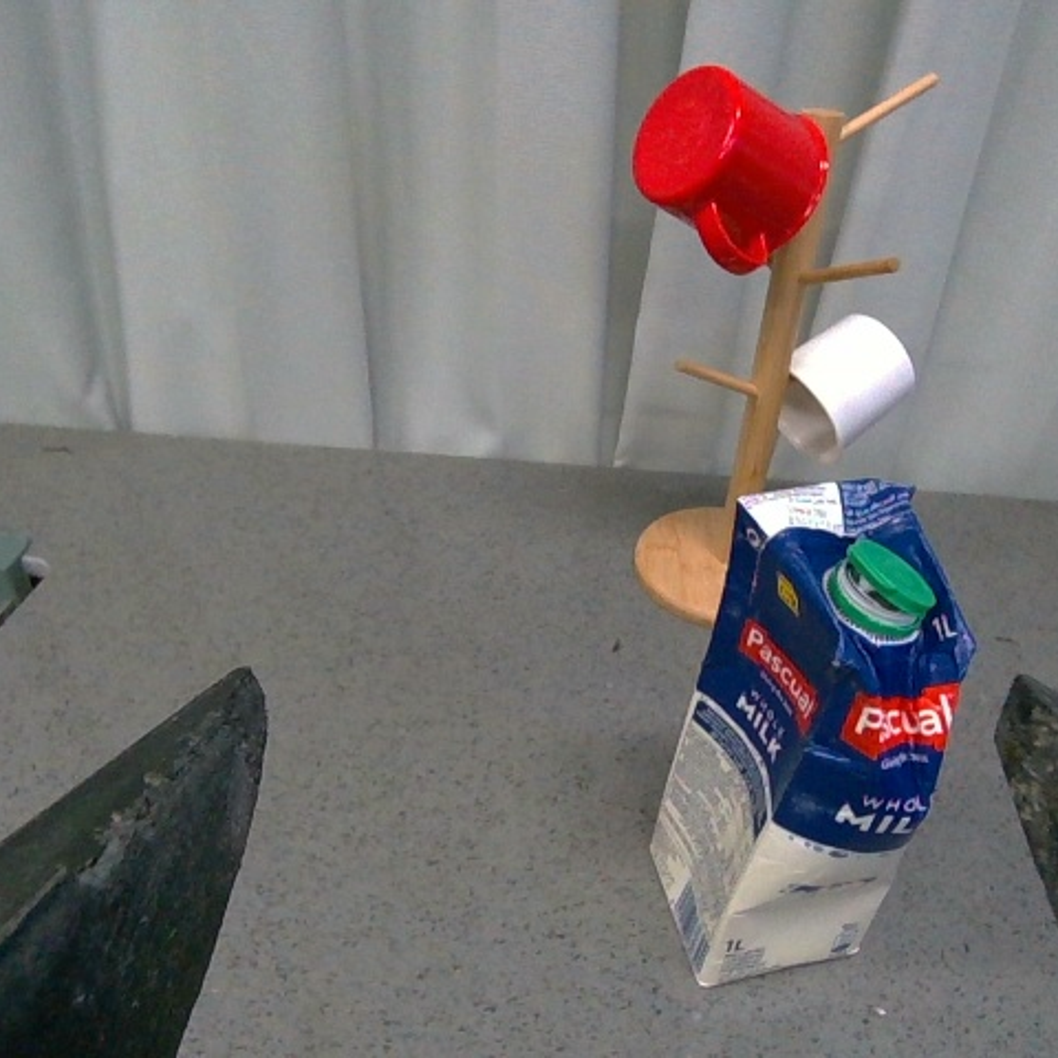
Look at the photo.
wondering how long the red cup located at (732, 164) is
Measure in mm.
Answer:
Estimated 92 mm.
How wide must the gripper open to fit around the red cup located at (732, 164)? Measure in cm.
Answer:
It measures about 6.6 cm.
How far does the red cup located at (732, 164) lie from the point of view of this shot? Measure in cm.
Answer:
Its depth is about 39.5 cm.
